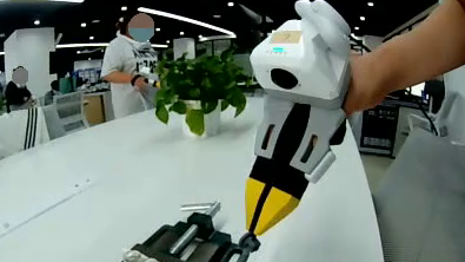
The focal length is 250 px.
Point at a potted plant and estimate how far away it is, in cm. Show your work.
Pixel: (201, 86)
Edge pixels: (155, 101), (241, 89)
Size in the image = sqrt((241 - 155)**2 + (101 - 89)**2) = 87 px
True size ~ 28.5 cm
Depth = focal length * true size / size in the image = 250 * 28.5 / 87 = 81.9 cm
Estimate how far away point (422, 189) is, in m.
0.264
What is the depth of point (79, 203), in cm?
44.7
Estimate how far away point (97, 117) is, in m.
4.231
